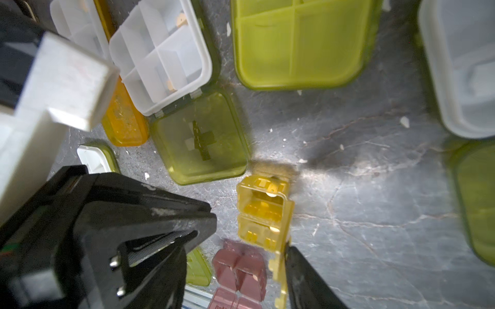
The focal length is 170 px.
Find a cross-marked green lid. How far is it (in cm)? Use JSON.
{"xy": [198, 136], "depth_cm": 16.4}
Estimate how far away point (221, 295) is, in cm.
19.6
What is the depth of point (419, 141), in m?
0.10
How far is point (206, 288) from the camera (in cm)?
26.9
